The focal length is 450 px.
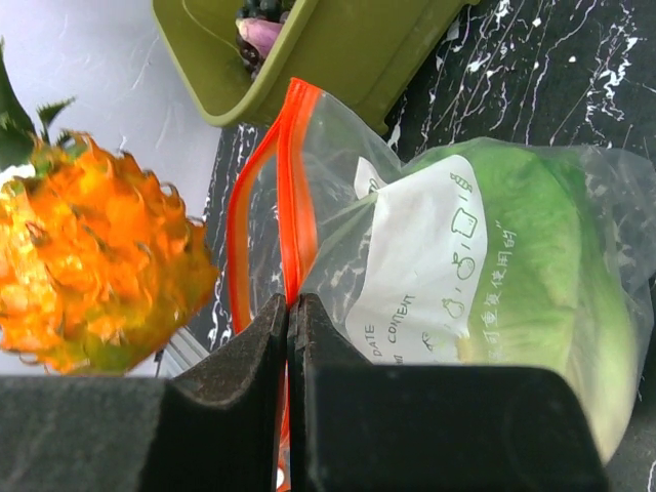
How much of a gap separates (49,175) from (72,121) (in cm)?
54.2

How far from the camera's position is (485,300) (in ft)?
0.631

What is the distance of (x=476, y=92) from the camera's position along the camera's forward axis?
1.282 feet

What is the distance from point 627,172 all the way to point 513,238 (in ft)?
0.492

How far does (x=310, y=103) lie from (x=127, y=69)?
0.605m

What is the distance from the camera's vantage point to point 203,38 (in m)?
0.560

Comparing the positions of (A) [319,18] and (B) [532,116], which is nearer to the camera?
(A) [319,18]

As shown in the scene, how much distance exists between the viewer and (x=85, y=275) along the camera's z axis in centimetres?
16.8

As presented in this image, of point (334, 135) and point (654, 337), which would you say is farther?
point (654, 337)

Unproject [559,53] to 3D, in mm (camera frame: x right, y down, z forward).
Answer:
(176, -146, 342)

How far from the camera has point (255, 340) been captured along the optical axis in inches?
3.92

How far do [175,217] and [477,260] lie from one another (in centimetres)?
13.0

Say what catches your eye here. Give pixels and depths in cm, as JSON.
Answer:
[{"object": "leafy green lettuce", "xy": [536, 256], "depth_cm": 20.7}, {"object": "zipper", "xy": [295, 174], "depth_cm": 15.5}]

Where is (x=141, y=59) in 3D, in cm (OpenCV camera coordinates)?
(-28.2, -28.2, 66.4)

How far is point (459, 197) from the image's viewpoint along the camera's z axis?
18.0 centimetres

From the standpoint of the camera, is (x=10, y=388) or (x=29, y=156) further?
(x=29, y=156)

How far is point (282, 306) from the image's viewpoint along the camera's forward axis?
0.133 metres

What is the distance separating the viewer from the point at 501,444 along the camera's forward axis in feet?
0.102
